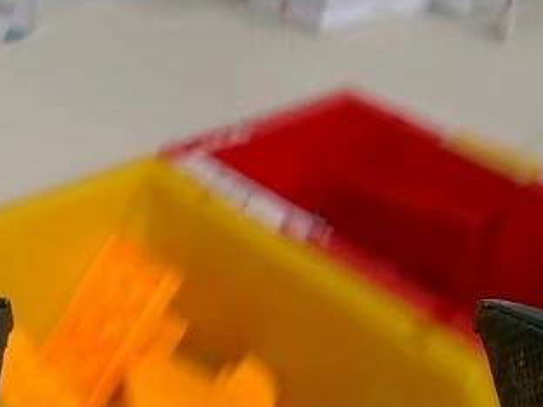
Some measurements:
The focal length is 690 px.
Question: Depth comparison between the surface at 117,174 and the surface at 67,404: which is farther? Answer in a sentence.
Answer: The more distant is the surface at 117,174.

Question: I'm wondering how far the surface at 67,404 is from the surface at 458,341. Answer in centimetres. Tell me briefly.
Answer: About 11.3 centimetres, straight-line.

Question: Which is closer to where the photo was taken from, the surface at 533,254 or the surface at 404,390? Answer in a sentence.
Answer: The closer one is the surface at 404,390.

Question: I'm trying to figure out if the surface at 143,359 or the surface at 458,341 is closer to the camera. Which? Answer in a sentence.
Answer: The nearer one is the surface at 458,341.

